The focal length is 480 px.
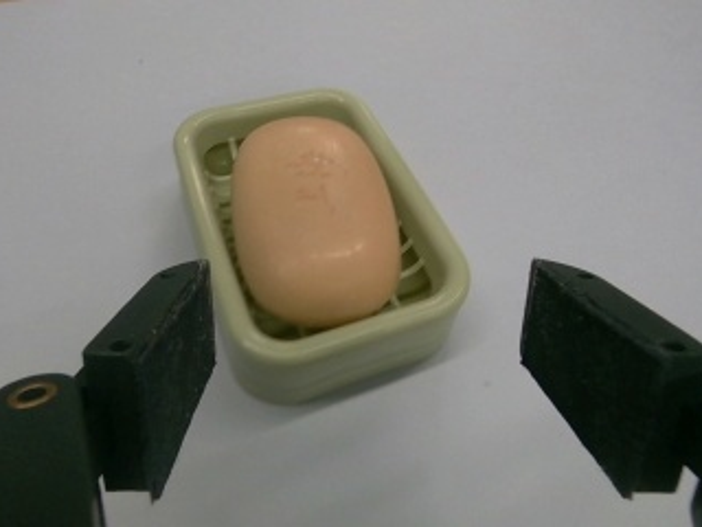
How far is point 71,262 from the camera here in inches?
7.33

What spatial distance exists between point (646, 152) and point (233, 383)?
0.787 ft

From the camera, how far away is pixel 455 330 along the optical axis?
18.7cm

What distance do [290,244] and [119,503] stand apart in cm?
9.3

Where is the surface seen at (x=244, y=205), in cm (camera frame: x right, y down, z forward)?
(-3.8, -2.0, 16.5)

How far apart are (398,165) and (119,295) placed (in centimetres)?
12.1

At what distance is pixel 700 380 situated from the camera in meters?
0.070

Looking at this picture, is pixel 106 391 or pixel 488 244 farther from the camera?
pixel 488 244

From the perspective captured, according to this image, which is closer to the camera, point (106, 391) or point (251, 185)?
point (106, 391)

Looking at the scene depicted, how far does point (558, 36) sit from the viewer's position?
0.320 m

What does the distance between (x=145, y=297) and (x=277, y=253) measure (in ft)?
0.242

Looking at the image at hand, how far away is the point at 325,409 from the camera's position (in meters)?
0.164

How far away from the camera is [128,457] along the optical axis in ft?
0.219

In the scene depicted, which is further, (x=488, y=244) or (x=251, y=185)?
(x=488, y=244)

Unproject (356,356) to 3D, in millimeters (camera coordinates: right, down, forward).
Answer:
(1, 30, 153)

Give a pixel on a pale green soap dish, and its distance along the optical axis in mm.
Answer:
[336, 356], 147 mm

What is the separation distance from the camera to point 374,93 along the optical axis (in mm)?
268

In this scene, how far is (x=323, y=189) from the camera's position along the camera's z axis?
16.3 cm
